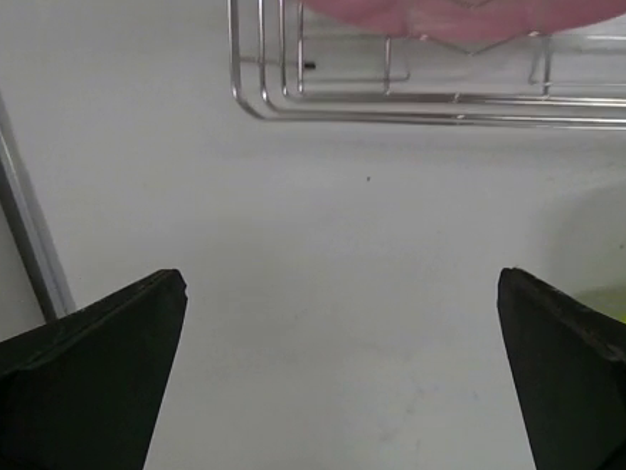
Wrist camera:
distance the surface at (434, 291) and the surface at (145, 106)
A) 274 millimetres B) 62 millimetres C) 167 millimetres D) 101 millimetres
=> A
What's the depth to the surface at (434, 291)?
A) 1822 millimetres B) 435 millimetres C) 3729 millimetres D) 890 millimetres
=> B
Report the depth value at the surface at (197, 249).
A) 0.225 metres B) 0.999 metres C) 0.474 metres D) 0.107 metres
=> C
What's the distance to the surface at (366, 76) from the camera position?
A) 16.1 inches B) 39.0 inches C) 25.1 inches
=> A
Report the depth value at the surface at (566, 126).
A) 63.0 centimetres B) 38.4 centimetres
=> B
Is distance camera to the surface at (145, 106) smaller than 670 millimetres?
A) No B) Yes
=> B
